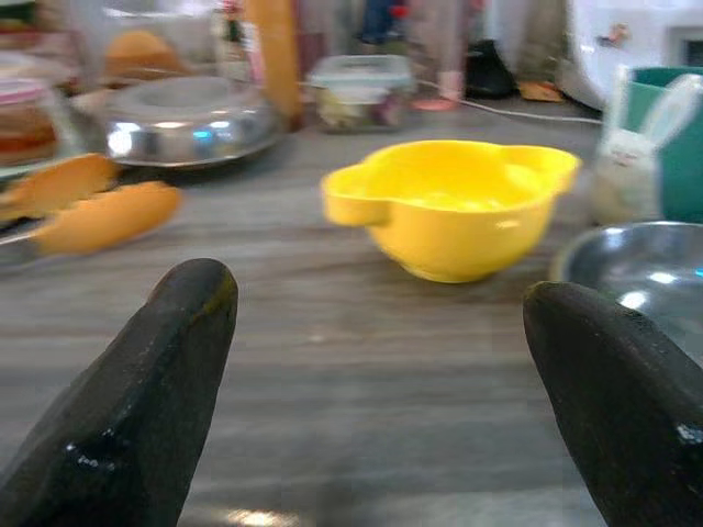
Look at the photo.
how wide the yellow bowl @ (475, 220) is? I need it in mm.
around 117mm

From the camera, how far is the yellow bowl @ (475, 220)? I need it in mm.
around 206mm

